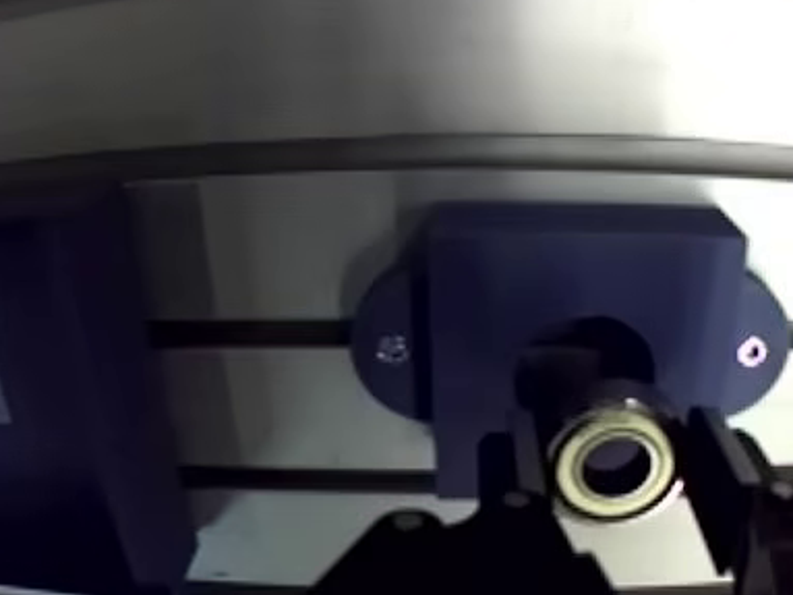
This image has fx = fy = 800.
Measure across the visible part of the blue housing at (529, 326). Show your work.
Real size ≈ 10.4 cm
Edges: (360, 380), (743, 259)
Size in pixels = √((743 - 360)² + (380 - 259)²) = 402 px
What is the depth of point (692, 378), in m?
0.195
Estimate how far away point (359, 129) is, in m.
0.190
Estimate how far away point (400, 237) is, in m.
0.204
